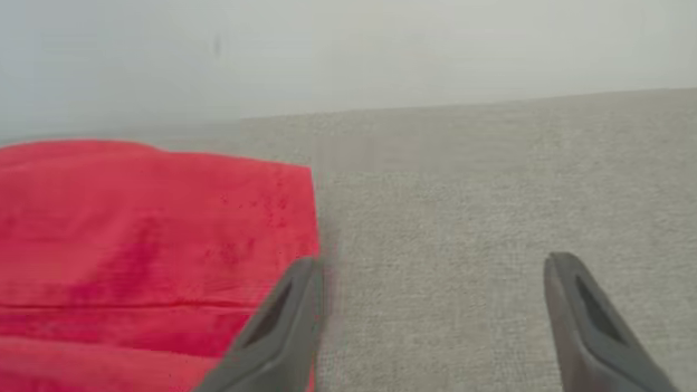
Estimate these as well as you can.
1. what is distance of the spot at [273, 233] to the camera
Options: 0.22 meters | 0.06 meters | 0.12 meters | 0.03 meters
0.22 meters
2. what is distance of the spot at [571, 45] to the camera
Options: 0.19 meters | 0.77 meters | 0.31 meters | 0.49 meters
0.49 meters
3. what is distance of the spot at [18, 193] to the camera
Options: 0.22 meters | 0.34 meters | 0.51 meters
0.22 meters
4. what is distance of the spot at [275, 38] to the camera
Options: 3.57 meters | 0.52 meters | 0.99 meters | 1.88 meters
0.52 meters
